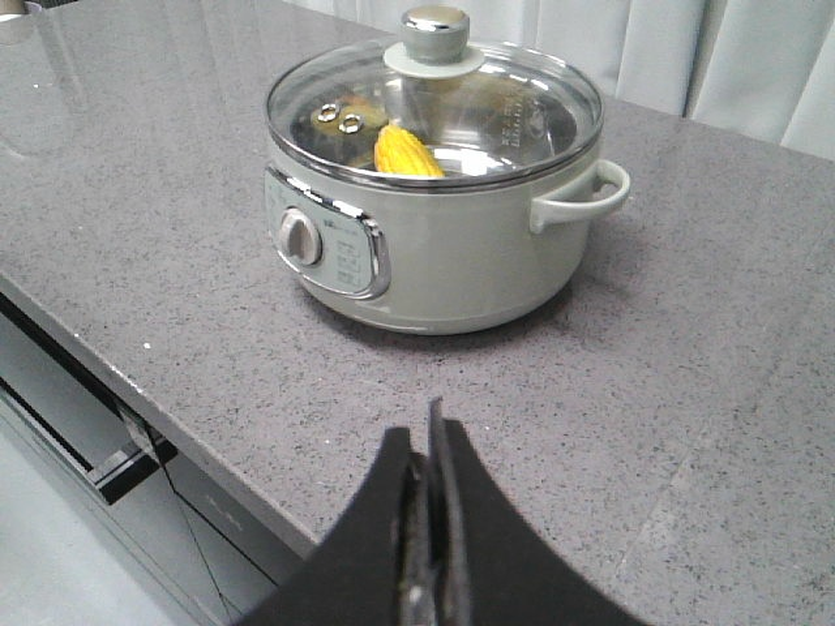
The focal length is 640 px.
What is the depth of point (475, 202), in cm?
37.9
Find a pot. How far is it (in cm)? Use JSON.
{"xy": [431, 249], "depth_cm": 39.5}
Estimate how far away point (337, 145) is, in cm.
49.1
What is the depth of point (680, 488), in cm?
37.8
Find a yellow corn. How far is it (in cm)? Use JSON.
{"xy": [407, 153], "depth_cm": 49.5}
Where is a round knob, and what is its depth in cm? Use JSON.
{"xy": [433, 31], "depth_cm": 41.2}
